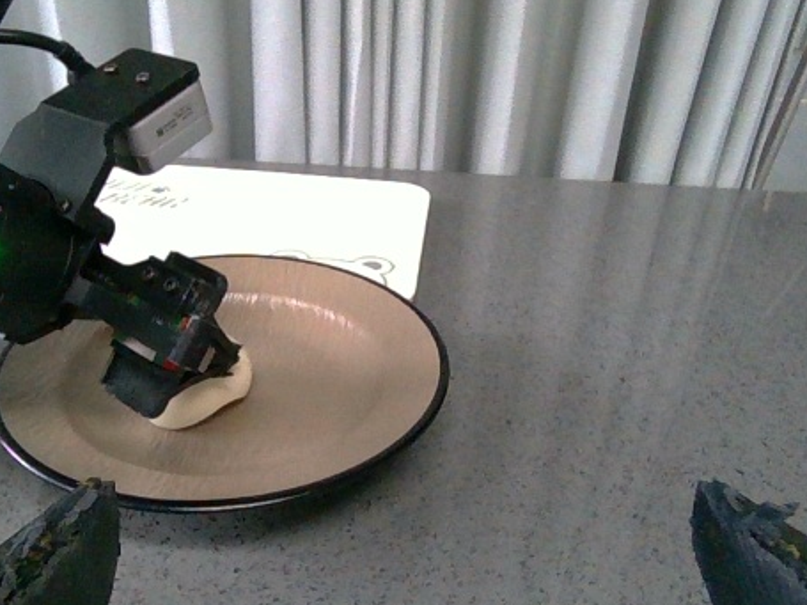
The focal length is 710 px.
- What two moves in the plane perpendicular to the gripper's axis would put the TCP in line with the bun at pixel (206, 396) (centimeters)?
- Go 7.0 centimeters to the left and 12.2 centimeters down.
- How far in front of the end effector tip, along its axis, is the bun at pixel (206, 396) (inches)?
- Looks like 8.0 inches.
